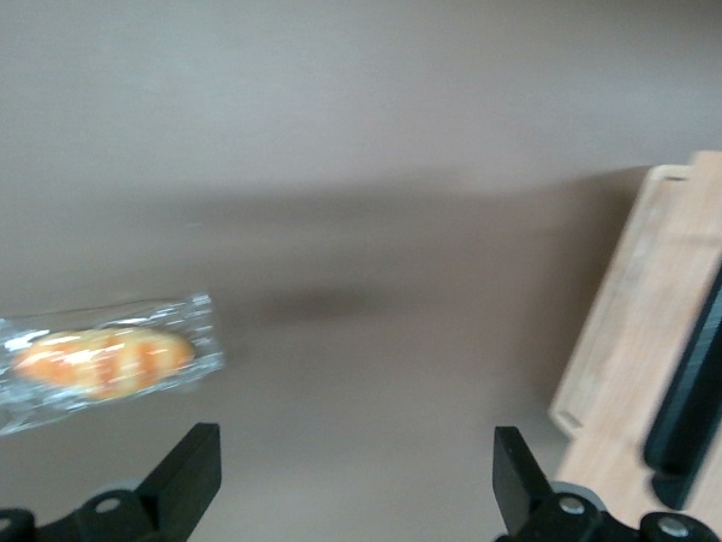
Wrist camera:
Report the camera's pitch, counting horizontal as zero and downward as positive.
69°
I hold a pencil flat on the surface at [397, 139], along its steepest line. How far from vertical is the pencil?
90°
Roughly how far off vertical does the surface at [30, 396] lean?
85°
